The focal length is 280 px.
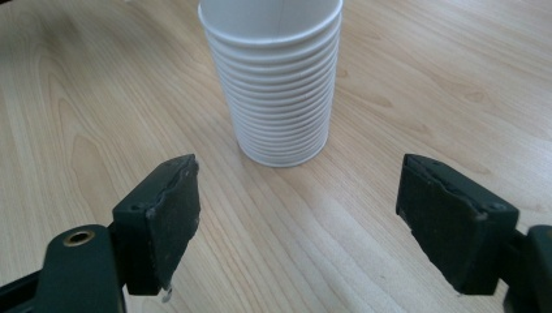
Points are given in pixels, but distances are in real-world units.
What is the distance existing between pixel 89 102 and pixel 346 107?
23.7cm

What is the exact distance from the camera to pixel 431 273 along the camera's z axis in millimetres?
161

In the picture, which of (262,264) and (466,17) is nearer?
(262,264)

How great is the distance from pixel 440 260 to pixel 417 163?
28 mm

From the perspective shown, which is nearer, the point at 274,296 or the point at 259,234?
the point at 274,296

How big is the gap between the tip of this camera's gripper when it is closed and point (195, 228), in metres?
0.04

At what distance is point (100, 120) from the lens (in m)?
0.25

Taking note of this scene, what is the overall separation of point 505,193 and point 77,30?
1.484ft

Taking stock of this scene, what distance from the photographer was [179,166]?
87 millimetres

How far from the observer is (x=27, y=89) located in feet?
0.93

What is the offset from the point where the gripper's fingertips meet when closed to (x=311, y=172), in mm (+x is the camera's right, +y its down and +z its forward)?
(17, 5, 92)

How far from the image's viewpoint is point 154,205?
6.7 centimetres

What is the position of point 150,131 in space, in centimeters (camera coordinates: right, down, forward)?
(-10.6, -2.1, 23.9)

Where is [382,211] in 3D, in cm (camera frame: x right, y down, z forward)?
(6.9, 3.6, 18.4)

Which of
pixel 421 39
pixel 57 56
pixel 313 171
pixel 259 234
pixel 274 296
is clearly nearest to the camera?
pixel 274 296

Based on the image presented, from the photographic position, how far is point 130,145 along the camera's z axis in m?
0.23

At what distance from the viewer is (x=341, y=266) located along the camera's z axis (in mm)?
167

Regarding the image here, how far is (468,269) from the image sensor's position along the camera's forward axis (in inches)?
2.66

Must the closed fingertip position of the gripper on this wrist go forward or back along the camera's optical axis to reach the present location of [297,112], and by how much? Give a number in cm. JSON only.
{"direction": "forward", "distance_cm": 5.3}

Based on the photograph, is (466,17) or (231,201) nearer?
(231,201)

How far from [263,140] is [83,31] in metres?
0.30

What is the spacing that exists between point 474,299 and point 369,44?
227 millimetres

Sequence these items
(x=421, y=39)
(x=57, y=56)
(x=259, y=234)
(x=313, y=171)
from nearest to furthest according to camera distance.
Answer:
(x=259, y=234), (x=313, y=171), (x=421, y=39), (x=57, y=56)

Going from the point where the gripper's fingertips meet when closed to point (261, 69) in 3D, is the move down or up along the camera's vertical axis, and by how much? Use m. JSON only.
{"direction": "up", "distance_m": 0.048}

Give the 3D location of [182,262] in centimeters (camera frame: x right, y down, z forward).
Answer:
(-5.8, 6.6, 17.6)

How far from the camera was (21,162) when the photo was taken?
9.09 inches

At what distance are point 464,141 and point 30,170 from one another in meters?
0.34
